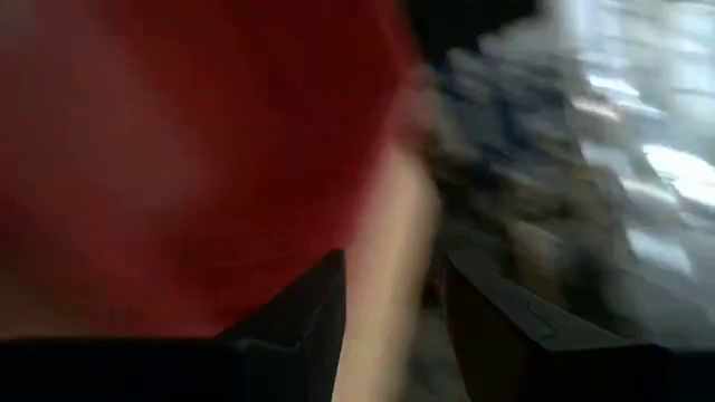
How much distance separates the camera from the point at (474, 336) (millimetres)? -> 80 mm
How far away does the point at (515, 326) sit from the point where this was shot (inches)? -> 2.5 in
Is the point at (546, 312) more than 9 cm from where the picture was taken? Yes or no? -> no
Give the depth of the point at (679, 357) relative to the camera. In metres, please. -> 0.034 m
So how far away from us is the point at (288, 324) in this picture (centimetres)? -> 6.2 cm
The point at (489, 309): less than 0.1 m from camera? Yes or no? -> yes
